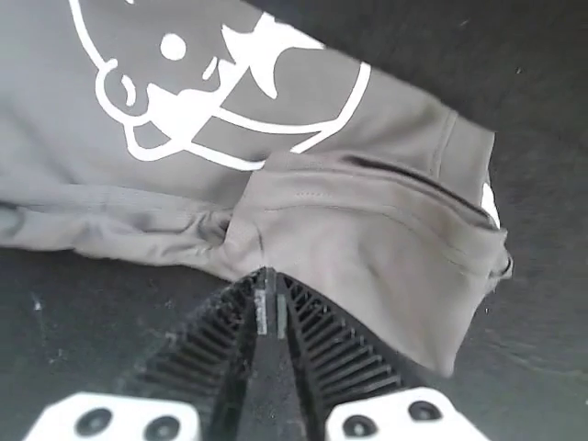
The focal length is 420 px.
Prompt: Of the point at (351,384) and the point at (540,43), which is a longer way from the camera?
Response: point at (540,43)

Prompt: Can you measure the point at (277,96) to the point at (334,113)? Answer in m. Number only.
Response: 0.031

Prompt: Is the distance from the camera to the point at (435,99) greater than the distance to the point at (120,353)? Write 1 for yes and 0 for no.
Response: 0

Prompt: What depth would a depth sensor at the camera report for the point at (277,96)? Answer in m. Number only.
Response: 0.212

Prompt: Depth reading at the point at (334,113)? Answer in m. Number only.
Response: 0.214

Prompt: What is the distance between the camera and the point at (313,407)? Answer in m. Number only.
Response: 0.083

